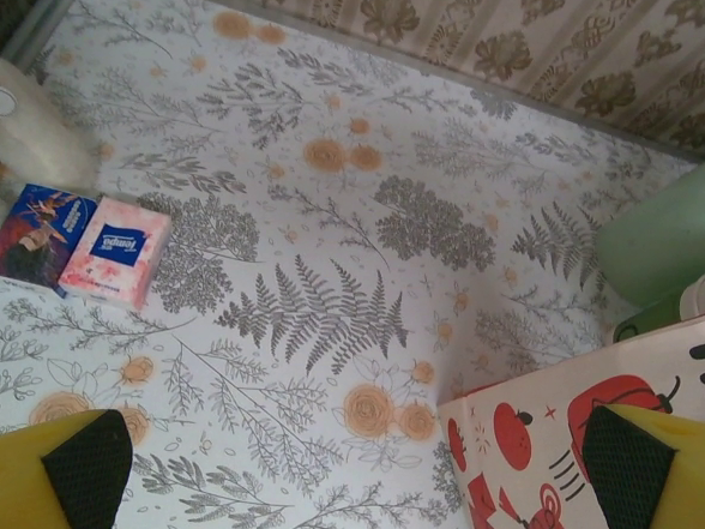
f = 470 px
- How far from the camera would you say the spot at pixel x=136, y=439 is in mm?
- About 319 mm.
- The spot at pixel x=14, y=359 or the spot at pixel x=547, y=206, farther from camera?
- The spot at pixel x=547, y=206.
- I want to know how far the spot at pixel x=139, y=188 is from the spot at pixel x=547, y=206. Measure in mm.
- About 404 mm.
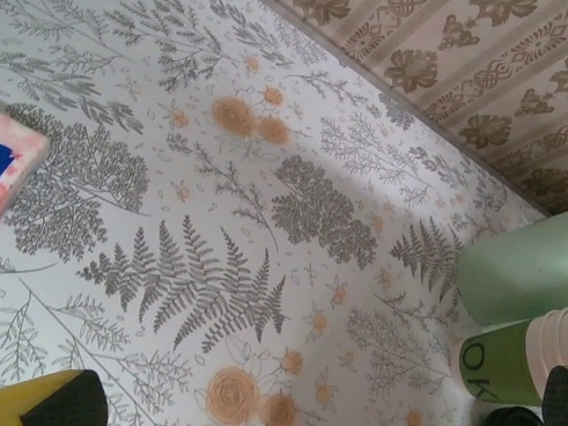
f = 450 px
- How far from the camera would you say the spot at pixel x=381, y=395 is in mm?
- About 396 mm.
- The spot at pixel x=333, y=173 or the spot at pixel x=154, y=285, farther from camera?
- The spot at pixel x=333, y=173.
- I want to know how far the spot at pixel x=408, y=398 is from the spot at pixel x=154, y=285. Measure in mm.
- About 255 mm.
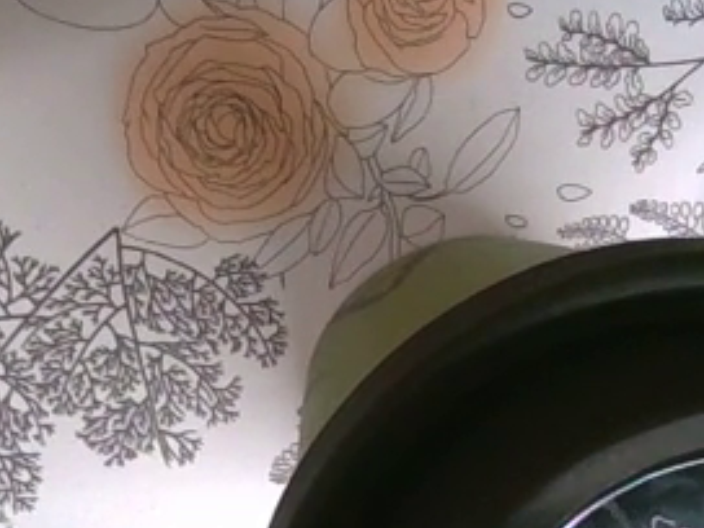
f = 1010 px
- How far from the camera would you say the spot at pixel x=244, y=29 is in mm?
- About 192 mm.
- The spot at pixel x=298, y=477 or the spot at pixel x=86, y=487, farther from camera?
- The spot at pixel x=86, y=487.
- I want to know how far the spot at pixel x=86, y=487 is from the spot at pixel x=298, y=477. Measure in mm.
- About 119 mm.
